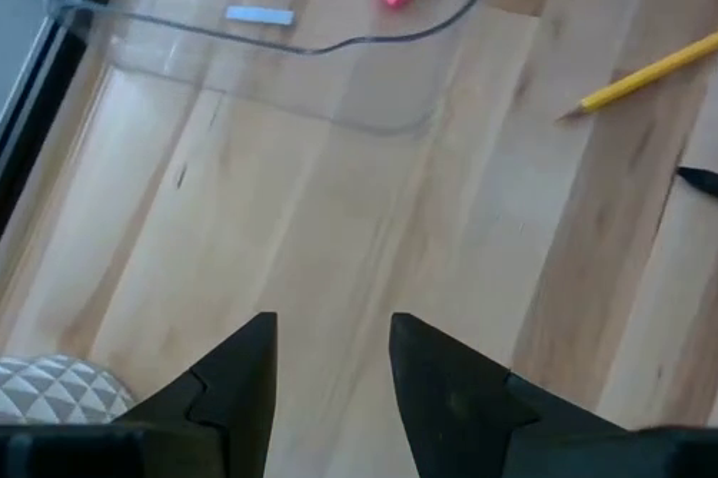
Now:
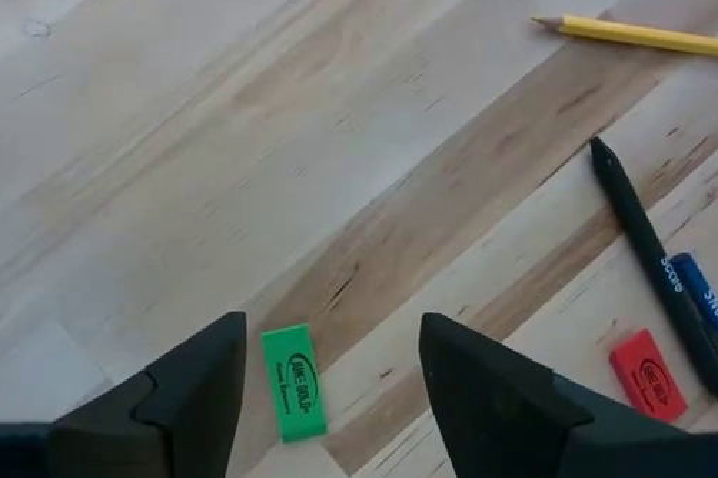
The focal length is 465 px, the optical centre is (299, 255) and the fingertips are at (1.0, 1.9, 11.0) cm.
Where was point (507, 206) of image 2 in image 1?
[639, 265]
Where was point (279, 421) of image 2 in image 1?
out of view
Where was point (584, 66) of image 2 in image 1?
[626, 120]
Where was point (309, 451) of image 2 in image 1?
out of view
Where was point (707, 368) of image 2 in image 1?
out of view
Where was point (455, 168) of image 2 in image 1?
[573, 259]
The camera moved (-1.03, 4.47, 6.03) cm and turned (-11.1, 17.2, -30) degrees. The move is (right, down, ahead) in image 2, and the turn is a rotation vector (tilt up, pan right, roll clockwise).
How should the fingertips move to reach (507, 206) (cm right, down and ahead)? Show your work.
Same point in image 1: (639, 265)
Lens distortion: small
Corrected for the turn = (639, 265) rotated by (11.1, -17.2, 30) degrees = (441, 294)
Shift in y = 294 - 206 = 88 px
Pixels from centre = 294 - 255 = 39 px
Depth = (focal length × move down - pixels from centre × move ahead) / shift = (465 × 4.47 - 39 × 6.03) / 88 = (2078.55 - 235.17) / 88 = 1843.38 / 88 = 20.9 cm
Right of the camera = (x - centre x) × depth / focal length = (507 - 299) × 20.9 / 465 = 9.3 cm
Down from the camera = (y - centre y) × depth / focal length = (206 - 255) × 20.9 / 465 = -2.2 cm
From the fingertips = (right, down, depth) - fingertips = (9.3, -2.2, 20.9) - (1.0, 1.9, 11.0) = (8.3, -4.1, 9.9) cm
Between the fingers? no
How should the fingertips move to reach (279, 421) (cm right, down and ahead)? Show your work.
Same point in image 1: out of view, so can't triangulate
Estimated depth ≈ 19.1 cm
Right of the camera = (x - centre x) × depth / focal length = (279 - 299) × 19.1 / 465 = -0.8 cm
Down from the camera = (y - centre y) × depth / focal length = (421 - 255) × 19.1 / 465 = 6.8 cm
From the fingertips = (right, down, depth) - fingertips = (-0.8, 6.8, 19.1) - (1.0, 1.9, 11.0) = (-1.8, 4.9, 8.1) cm
Between the fingers? no
